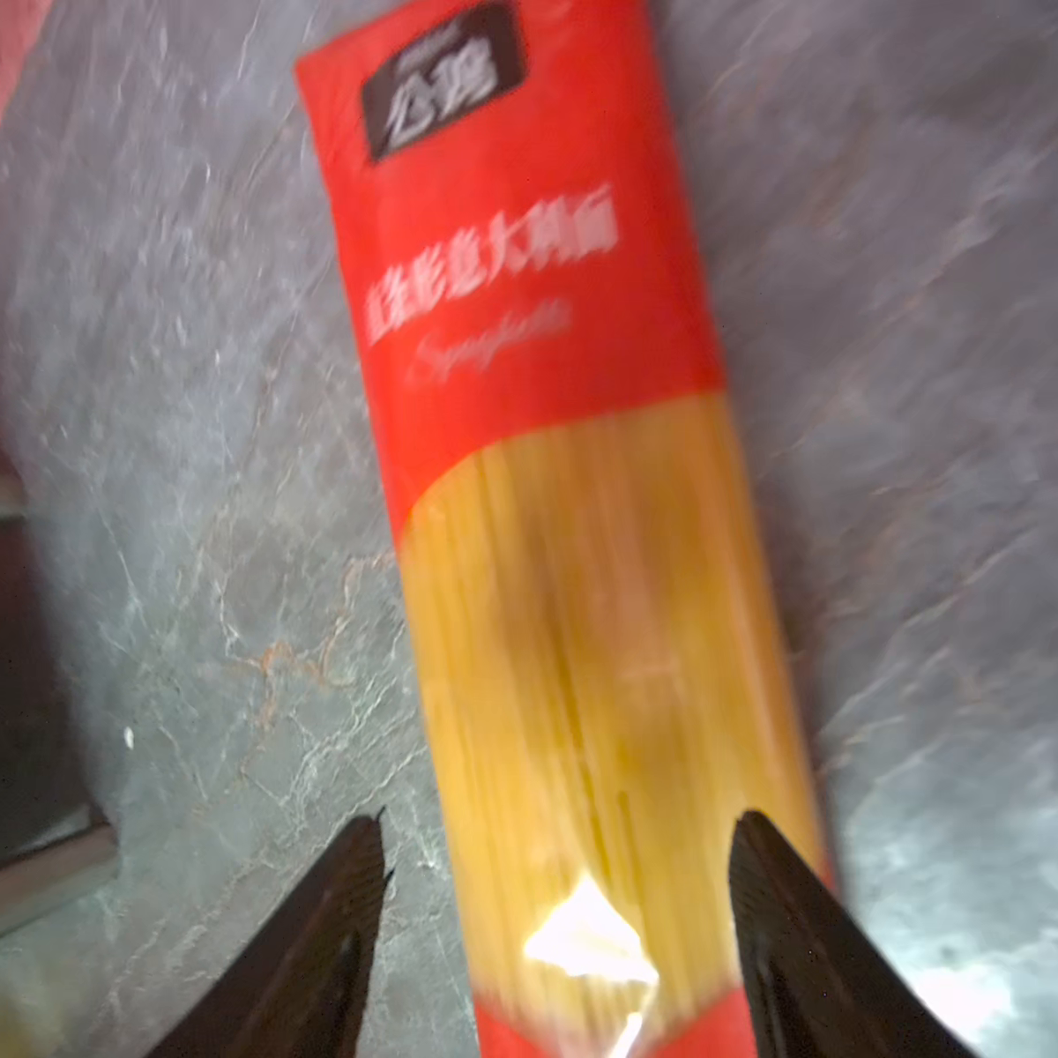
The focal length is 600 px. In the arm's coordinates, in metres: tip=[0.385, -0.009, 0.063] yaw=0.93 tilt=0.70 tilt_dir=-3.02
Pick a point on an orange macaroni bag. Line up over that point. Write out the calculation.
Orange macaroni bag: at (596, 641)
Where the gripper would land: (589, 807)
Gap right in the image ≈ 0.002 m
Gap up in the image ≈ 0.029 m
Image right, in the arm's axes = (cos(yaw), sin(yaw)) = (cos(0.93), sin(0.93)) = (0.598, 0.802)
Image up, in the arm's axes = (-sin(yaw), cos(yaw)) = (-0.802, 0.598)
Move = gap right × image right + gap up × image up = 0.002 × (0.598, 0.802) + 0.029 × (-0.802, 0.598) = (-0.022, 0.019) m
Target = tip + move = (0.385, -0.009) + (-0.022, 0.019) = (0.363, 0.010) m
Length of the move = √((-0.022)² + 0.019²) = 0.029 m
Lined up to begin with (within 0.02 m)? 0.029 ≥ 0.02, so no
